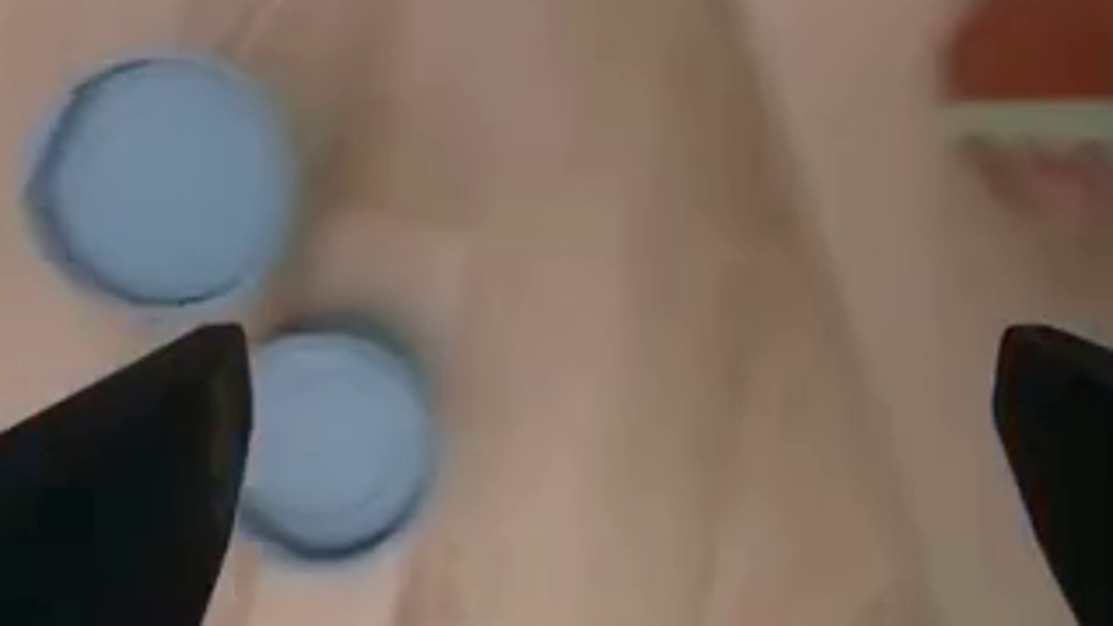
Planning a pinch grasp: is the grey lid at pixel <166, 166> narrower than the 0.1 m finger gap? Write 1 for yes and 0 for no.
1

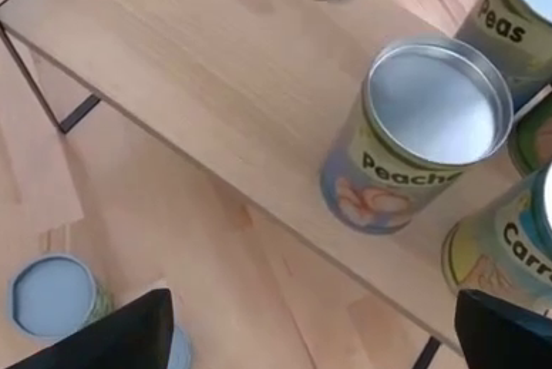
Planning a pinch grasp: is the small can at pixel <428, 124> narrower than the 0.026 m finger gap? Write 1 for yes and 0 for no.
0

